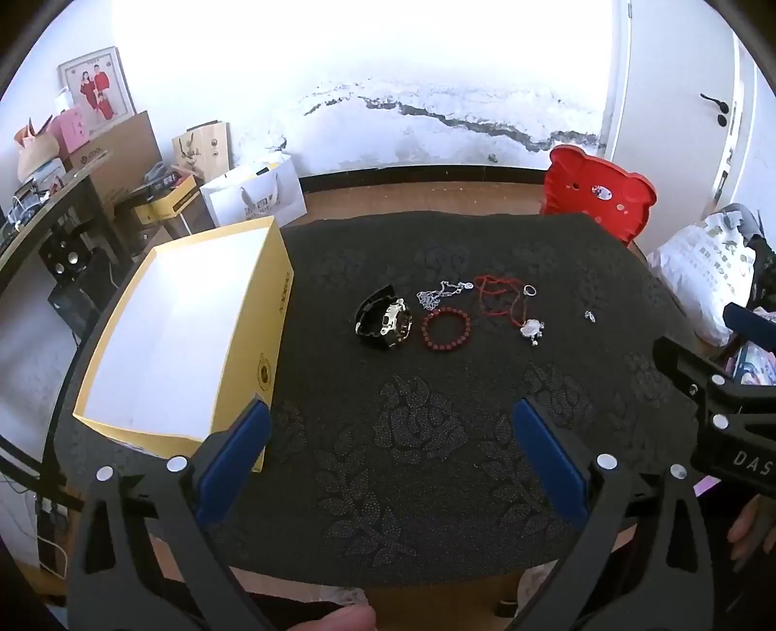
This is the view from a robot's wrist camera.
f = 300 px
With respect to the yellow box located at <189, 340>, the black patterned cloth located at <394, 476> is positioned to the right in the frame.
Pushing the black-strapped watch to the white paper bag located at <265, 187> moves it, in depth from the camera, farther
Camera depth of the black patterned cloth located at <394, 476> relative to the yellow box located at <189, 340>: closer.
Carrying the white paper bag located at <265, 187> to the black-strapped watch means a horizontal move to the right in the frame.
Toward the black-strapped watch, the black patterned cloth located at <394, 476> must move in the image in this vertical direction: up.
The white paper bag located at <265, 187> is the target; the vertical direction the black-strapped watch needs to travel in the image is up.
